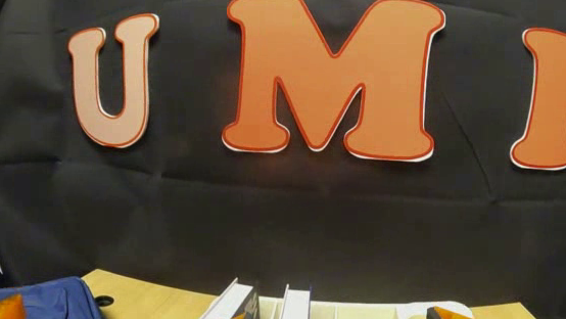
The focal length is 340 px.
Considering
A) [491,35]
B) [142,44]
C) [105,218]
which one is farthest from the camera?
[105,218]

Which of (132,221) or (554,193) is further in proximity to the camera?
(132,221)

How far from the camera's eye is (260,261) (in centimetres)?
65.8

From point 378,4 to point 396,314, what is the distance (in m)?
0.55

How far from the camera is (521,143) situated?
0.48 m

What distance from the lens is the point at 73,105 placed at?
0.65 metres

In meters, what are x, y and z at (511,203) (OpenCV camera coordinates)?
(0.434, 0.094, 0.511)

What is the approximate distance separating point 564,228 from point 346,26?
648mm

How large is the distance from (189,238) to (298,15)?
548mm

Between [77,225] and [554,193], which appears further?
[77,225]

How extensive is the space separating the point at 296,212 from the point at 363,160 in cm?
16.7

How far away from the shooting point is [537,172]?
48.4 cm

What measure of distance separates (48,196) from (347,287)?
790 mm

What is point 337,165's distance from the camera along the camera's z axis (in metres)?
0.56

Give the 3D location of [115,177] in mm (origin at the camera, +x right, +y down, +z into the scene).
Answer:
(-372, 40, 659)

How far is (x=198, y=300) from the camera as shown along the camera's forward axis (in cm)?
70.2

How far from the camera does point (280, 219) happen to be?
61.7 centimetres

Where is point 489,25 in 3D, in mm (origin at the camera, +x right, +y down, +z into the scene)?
(352, -278, 447)

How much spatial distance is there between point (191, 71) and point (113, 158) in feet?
0.92

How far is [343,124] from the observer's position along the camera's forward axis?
0.54 meters

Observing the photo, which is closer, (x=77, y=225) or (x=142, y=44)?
(x=142, y=44)

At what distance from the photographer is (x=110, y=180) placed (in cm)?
66.4

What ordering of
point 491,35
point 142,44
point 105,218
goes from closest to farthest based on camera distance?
1. point 491,35
2. point 142,44
3. point 105,218
